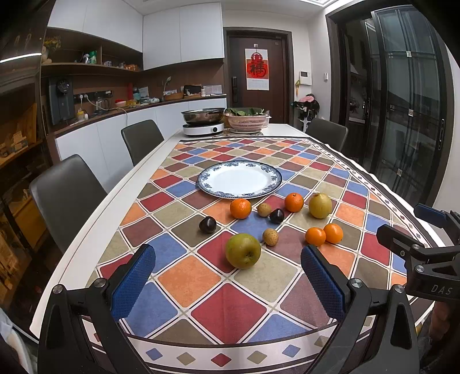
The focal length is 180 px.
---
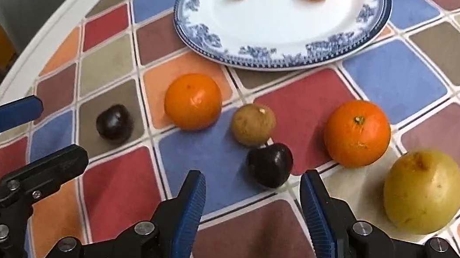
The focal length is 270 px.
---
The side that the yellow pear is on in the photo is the right.
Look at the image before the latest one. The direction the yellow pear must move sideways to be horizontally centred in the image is left.
